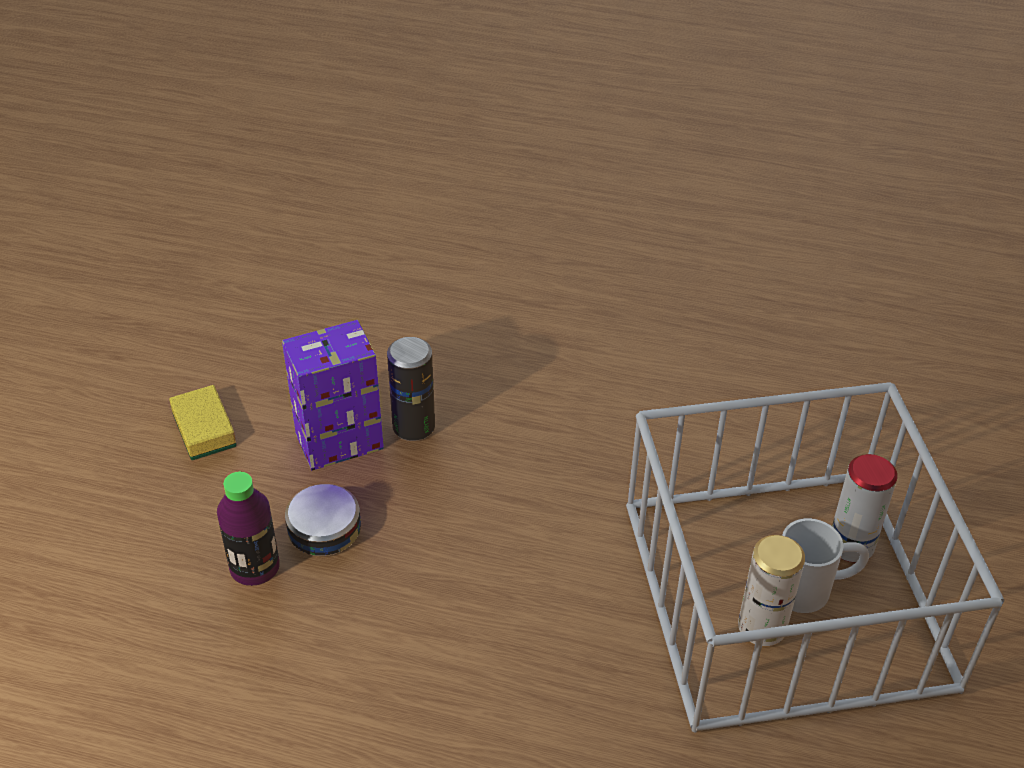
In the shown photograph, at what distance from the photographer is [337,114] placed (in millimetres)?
2198

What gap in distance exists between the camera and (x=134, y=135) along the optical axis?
2152 millimetres

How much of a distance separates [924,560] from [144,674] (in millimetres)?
877

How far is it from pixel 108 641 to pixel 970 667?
91.2 centimetres

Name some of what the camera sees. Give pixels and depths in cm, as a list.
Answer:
- bottle (247,531): 147.9 cm

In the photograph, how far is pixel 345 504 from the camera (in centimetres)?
158.5

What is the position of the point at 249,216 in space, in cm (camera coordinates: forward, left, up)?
(201.2, 38.3, 24.4)

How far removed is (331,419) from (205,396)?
194mm

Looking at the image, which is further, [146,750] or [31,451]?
[31,451]

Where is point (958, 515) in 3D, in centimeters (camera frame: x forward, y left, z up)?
(141.6, -45.8, -13.5)

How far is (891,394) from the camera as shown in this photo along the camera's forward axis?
154.2 centimetres

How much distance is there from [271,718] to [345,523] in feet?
0.790

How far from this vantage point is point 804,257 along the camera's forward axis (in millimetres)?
1959

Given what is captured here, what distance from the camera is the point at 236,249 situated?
1959 millimetres

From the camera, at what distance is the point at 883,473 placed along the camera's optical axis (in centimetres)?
149.5

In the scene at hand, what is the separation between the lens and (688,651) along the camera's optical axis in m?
1.404

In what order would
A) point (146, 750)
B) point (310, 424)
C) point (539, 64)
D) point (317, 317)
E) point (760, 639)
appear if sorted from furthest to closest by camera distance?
point (539, 64) → point (317, 317) → point (310, 424) → point (146, 750) → point (760, 639)

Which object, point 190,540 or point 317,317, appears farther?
point 317,317
